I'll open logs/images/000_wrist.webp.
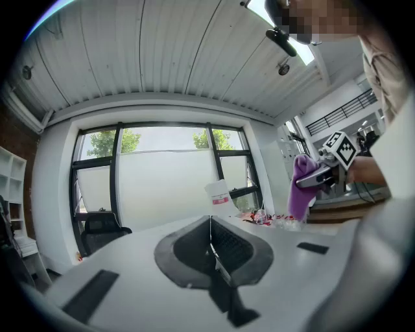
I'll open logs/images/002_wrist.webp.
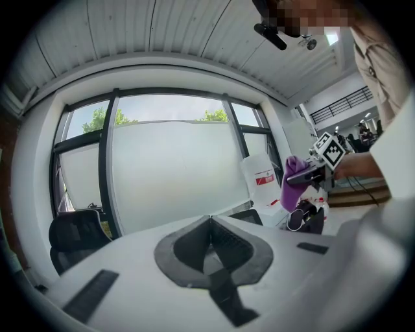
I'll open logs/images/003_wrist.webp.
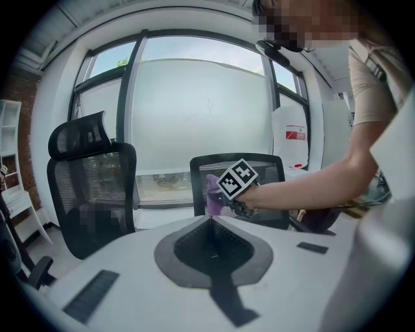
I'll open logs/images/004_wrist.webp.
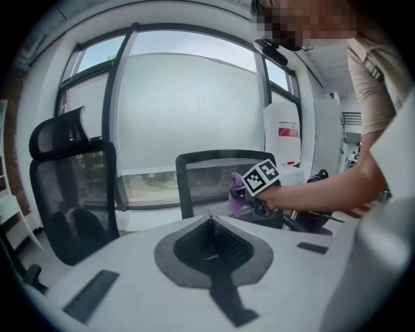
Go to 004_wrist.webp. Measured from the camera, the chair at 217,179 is 41 centimetres away.
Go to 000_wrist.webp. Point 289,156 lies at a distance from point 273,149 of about 38 centimetres.
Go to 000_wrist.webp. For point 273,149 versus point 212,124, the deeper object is point 212,124.
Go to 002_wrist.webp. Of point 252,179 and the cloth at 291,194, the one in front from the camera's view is the cloth at 291,194.
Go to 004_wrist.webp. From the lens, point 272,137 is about 63 centimetres away.
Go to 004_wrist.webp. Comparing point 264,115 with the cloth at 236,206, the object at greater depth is point 264,115.
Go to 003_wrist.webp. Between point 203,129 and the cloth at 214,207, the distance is 80 centimetres.
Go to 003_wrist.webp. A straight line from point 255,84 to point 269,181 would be 128 centimetres long.
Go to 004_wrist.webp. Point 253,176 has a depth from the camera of 25 centimetres.
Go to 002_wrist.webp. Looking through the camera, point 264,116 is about 183 centimetres away.
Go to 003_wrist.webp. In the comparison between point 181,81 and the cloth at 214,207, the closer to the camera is the cloth at 214,207.
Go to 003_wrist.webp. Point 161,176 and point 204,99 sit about 93 centimetres from each other.
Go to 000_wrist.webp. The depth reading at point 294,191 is 22 centimetres.
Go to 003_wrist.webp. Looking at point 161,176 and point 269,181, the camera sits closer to point 269,181.
